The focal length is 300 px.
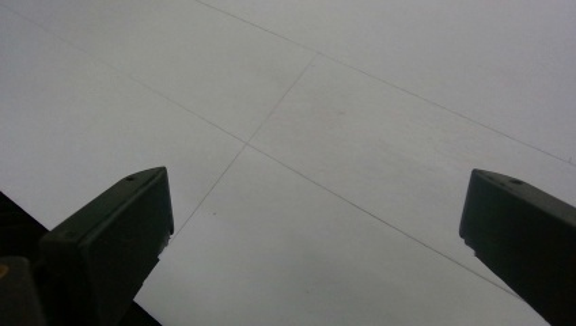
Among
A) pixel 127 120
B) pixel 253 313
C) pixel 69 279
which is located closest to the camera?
pixel 69 279

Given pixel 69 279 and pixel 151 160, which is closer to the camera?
pixel 69 279

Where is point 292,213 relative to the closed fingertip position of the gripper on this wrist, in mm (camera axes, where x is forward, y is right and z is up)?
(63, -6, -24)

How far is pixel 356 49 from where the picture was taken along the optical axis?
22.7cm

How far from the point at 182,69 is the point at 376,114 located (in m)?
0.15

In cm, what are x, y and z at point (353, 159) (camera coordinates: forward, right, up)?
(18.9, 4.2, 0.2)

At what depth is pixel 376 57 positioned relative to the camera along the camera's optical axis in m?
0.22

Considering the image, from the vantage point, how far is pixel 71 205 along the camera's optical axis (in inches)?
7.12

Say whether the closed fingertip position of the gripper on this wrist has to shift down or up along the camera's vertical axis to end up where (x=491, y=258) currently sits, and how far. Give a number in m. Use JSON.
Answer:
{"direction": "down", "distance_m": 0.020}

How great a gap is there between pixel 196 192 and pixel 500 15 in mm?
273

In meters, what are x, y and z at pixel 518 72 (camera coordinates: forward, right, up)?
(0.213, 0.168, 0.065)

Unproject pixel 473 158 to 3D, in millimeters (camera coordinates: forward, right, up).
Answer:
(187, 118, 3)

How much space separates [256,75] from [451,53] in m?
0.15

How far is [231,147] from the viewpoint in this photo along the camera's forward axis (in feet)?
0.64

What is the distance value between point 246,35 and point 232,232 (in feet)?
0.52

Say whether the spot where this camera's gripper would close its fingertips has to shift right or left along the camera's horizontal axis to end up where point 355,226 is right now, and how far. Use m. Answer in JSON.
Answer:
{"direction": "right", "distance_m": 0.030}

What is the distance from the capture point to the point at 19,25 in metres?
0.25

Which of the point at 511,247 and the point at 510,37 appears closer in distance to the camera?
the point at 511,247

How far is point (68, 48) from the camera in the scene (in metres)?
0.24

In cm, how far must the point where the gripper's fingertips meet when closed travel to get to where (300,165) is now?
7.6

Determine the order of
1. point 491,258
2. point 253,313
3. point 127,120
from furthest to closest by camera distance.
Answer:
point 127,120 → point 253,313 → point 491,258

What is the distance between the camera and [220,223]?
0.17m

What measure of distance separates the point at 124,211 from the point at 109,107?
178 mm

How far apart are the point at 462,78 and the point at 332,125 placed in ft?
0.34

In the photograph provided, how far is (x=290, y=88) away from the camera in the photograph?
214mm

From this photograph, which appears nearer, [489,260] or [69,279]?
[69,279]

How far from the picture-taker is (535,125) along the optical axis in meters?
0.20
